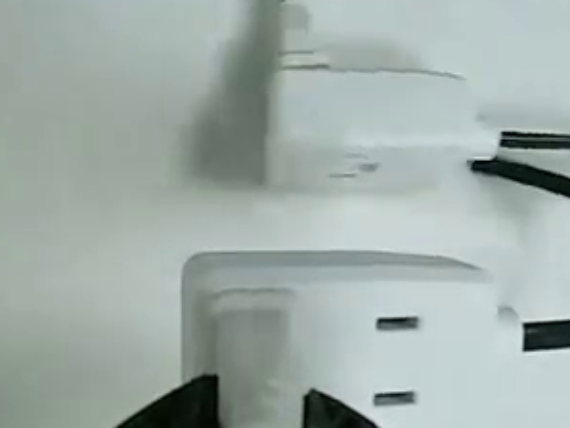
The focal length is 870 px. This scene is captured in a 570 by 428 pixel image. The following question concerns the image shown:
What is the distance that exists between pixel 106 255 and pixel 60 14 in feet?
0.24

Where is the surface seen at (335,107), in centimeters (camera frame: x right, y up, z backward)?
(1.3, 2.7, -22.8)

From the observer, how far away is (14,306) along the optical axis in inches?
9.30

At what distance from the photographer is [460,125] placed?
23.1cm

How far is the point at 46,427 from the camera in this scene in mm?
228

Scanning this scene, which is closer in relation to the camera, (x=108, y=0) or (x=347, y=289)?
(x=347, y=289)

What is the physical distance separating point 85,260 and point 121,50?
2.44 inches

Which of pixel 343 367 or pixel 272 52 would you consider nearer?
pixel 343 367

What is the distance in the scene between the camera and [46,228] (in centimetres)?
24.3

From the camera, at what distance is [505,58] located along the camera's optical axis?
0.26m

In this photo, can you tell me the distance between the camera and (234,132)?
25.0 cm

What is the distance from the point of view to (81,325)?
0.24 meters

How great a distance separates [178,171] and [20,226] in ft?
0.15

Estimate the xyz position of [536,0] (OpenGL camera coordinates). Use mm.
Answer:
(72, 61, -259)

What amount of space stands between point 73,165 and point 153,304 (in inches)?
1.82

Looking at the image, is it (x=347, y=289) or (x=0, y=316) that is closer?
(x=347, y=289)

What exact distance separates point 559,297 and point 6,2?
177 mm

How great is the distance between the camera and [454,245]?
241mm

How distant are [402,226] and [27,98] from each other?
0.11m

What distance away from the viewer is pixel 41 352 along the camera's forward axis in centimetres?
23.3

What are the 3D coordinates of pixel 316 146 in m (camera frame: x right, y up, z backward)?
(0.008, 0.017, -0.225)
